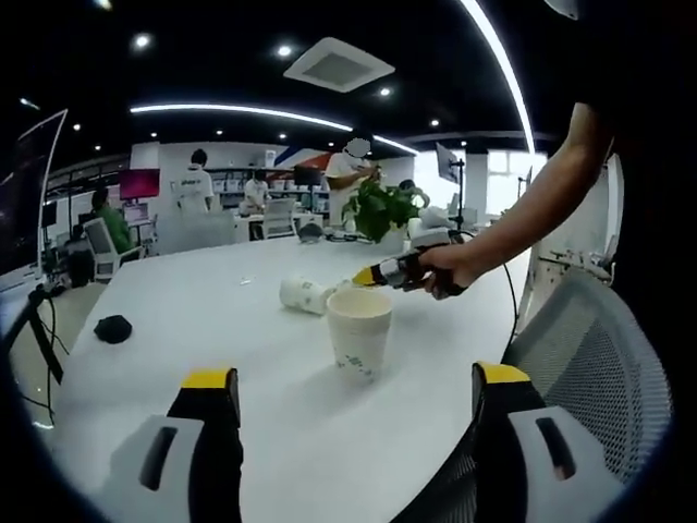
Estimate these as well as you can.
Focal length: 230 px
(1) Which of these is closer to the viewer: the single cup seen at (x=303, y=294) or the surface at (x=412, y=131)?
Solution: single cup seen at (x=303, y=294)
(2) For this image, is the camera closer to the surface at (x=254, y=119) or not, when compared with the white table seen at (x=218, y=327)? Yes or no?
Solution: no
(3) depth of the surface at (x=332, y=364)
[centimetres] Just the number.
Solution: 29.2
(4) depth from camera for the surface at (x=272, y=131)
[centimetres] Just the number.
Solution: 470.9
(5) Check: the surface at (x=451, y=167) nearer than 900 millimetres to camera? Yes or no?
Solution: no
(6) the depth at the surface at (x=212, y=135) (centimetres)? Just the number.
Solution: 382.6
